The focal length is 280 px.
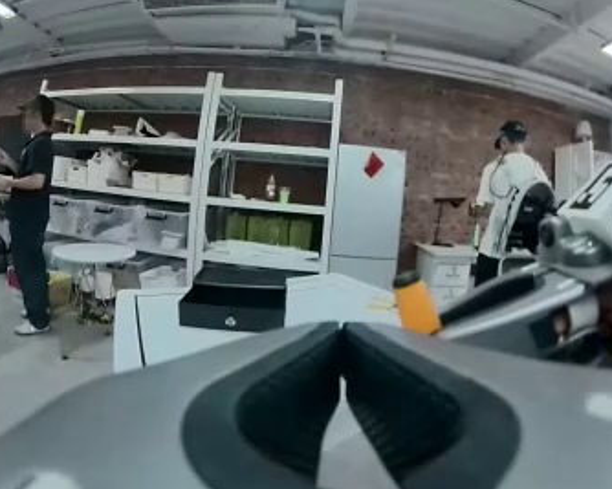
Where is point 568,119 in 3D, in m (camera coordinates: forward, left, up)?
(2.317, -3.274, 1.404)

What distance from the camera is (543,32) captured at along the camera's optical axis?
158.9 centimetres

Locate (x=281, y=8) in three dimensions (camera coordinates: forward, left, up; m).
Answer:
(1.766, 0.252, 1.927)

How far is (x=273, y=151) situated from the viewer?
6.408ft

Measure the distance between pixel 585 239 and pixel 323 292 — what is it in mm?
852

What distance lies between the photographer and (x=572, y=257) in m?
0.14

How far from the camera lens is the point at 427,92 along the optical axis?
7.922 feet

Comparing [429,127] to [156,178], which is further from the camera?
[429,127]

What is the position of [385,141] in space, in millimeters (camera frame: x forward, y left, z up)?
(2546, -796, 1015)

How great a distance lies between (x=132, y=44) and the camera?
7.815 ft

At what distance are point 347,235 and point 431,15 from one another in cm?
219.9

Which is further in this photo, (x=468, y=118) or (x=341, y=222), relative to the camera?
(x=468, y=118)

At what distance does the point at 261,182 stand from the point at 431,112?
1901 millimetres

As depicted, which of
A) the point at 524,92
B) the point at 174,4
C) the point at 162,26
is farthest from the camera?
the point at 524,92

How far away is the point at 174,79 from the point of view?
2.55 metres

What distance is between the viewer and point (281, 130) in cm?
252.7

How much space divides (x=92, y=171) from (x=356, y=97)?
2600mm

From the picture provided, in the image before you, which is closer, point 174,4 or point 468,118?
point 174,4

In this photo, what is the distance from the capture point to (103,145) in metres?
2.17

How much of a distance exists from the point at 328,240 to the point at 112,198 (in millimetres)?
2043

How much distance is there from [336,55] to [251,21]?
0.86 meters

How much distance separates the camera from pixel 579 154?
2015 millimetres

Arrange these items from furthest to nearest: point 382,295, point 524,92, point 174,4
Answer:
point 524,92, point 174,4, point 382,295
